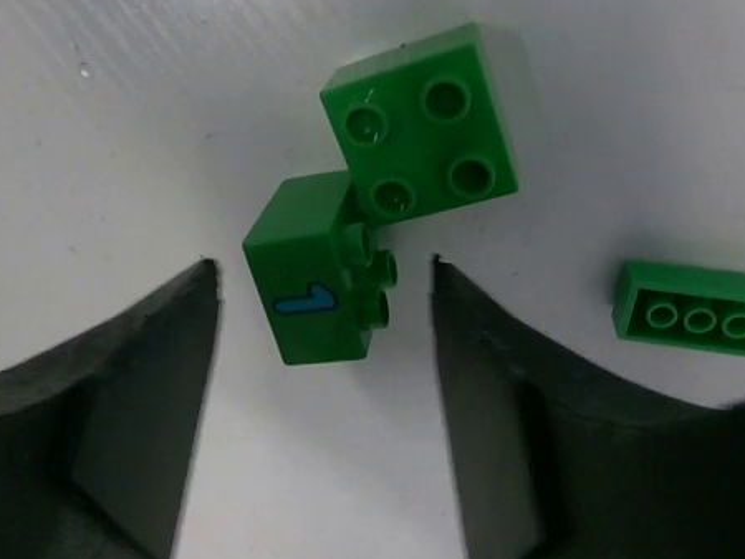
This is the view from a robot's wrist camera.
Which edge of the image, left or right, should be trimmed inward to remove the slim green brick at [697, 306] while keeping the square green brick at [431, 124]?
right
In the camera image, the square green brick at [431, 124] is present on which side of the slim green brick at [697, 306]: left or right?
left
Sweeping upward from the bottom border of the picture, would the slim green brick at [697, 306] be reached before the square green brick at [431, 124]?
yes
